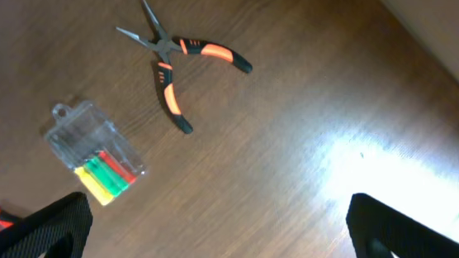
Prompt: My fingers need to get to the pliers located at (x=190, y=46). Left or right, up or down, forward or back, by how much each? I need it in centimetres.
Response: 3 left; 1 up; 25 forward

